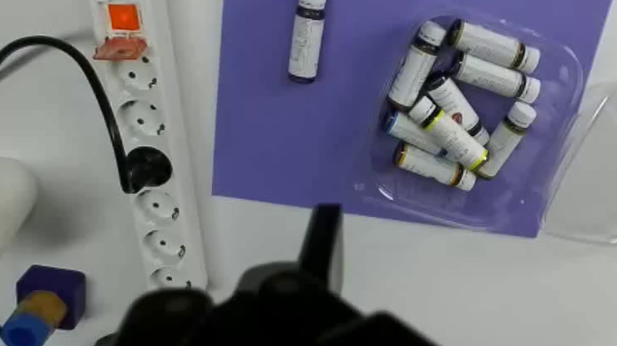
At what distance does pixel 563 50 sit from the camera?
515 mm

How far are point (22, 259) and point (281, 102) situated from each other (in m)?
0.319

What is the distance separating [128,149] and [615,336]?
0.555 meters

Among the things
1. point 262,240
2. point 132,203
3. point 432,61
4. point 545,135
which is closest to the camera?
point 432,61

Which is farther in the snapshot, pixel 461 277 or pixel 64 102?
pixel 461 277

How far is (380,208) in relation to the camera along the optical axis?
1.990 feet

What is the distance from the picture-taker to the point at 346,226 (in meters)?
0.621

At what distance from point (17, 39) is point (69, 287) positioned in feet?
0.862

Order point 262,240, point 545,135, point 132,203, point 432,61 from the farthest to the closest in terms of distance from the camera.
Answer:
point 262,240 → point 132,203 → point 545,135 → point 432,61

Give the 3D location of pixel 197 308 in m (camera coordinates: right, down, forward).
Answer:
(-0.019, 0.024, 0.111)

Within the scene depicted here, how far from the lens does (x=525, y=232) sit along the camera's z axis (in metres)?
0.604

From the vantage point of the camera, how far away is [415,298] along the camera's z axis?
25.91 inches

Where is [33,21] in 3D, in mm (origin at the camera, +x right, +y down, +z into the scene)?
(-227, -128, 550)

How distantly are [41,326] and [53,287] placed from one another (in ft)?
0.187

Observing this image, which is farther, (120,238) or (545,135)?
(120,238)

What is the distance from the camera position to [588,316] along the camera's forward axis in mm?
654

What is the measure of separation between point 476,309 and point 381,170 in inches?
8.06

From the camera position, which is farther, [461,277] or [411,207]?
[461,277]

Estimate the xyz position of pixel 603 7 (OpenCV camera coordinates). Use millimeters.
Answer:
(253, -143, 496)

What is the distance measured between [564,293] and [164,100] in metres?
0.454

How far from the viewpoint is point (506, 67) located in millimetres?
508

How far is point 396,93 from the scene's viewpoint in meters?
0.528

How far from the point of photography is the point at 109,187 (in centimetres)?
62.0
